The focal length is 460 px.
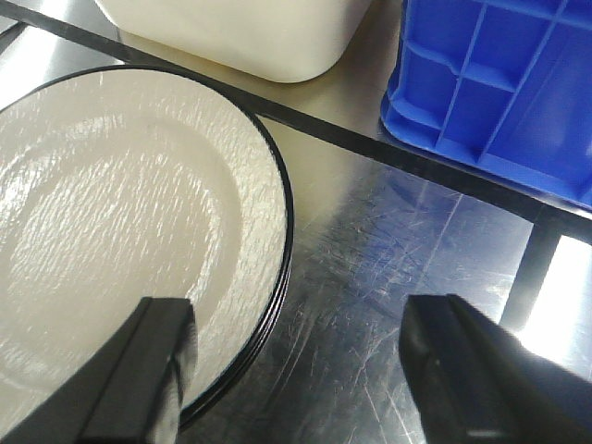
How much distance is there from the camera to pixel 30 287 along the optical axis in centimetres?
27.7

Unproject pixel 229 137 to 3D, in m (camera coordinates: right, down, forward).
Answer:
(-0.039, -0.042, 0.278)

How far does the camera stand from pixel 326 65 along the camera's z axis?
351mm

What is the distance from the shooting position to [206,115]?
28.7 centimetres

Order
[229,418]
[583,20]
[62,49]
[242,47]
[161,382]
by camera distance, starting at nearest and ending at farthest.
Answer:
[161,382]
[583,20]
[229,418]
[242,47]
[62,49]

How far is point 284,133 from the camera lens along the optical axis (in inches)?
13.92

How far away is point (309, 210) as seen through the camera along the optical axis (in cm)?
32.2

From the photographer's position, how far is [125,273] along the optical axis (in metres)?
0.28

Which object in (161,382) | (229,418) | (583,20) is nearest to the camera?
(161,382)

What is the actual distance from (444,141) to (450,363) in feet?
0.89

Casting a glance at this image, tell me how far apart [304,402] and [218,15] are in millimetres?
261

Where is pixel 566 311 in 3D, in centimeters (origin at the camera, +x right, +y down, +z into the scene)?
(16.4, 6.4, 27.7)

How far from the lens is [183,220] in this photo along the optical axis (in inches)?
11.26

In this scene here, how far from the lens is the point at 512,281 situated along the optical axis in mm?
286

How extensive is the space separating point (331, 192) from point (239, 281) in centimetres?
10.7

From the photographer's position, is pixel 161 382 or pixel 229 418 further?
pixel 229 418

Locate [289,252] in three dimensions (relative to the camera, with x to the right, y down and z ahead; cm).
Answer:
(-0.3, 2.5, 24.4)

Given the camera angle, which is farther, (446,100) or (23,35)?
(23,35)

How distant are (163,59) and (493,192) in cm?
29.0

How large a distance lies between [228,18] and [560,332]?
293 mm

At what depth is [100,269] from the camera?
0.28 meters

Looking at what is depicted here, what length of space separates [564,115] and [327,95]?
0.541 ft

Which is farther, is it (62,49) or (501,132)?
(62,49)
